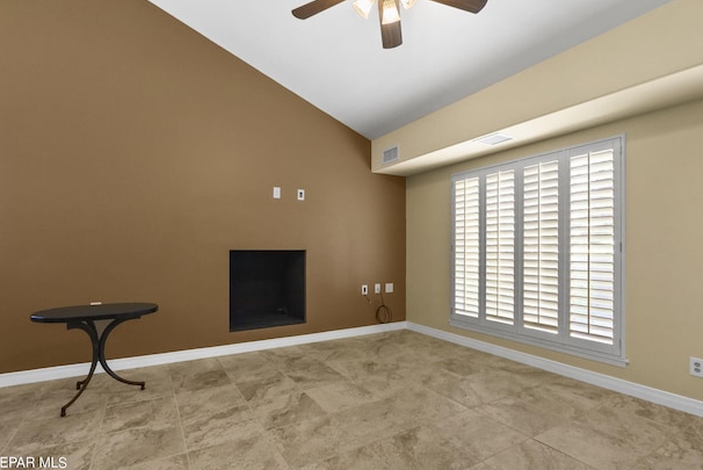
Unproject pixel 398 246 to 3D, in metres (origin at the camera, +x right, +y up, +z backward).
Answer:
(0.65, -0.16, -5.09)

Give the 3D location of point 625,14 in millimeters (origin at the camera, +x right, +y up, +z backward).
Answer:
(1717, 1379, -2289)

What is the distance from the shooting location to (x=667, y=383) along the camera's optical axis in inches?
101

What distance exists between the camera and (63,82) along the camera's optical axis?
3.17 meters

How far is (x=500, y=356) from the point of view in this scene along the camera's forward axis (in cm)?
373

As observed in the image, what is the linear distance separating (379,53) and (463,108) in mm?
929

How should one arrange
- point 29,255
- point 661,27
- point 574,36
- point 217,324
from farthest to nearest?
1. point 217,324
2. point 29,255
3. point 574,36
4. point 661,27

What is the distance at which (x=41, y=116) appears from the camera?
309 centimetres

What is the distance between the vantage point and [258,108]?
4.07m

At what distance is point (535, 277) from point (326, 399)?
2.20m

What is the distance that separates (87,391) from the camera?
2829mm

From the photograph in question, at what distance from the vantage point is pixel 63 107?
3.16 metres

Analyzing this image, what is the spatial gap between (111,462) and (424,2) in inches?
134

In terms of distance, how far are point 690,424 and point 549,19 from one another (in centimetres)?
278

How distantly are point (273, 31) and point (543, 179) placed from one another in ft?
9.26

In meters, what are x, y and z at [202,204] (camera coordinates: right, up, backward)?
(-1.49, 0.30, -3.72)

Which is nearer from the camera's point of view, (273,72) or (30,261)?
(30,261)

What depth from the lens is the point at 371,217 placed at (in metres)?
4.86

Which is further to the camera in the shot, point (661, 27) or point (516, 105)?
point (516, 105)

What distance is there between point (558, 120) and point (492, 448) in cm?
241

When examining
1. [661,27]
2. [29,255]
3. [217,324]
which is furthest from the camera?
[217,324]

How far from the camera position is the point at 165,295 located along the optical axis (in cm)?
352

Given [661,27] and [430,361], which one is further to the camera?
[430,361]
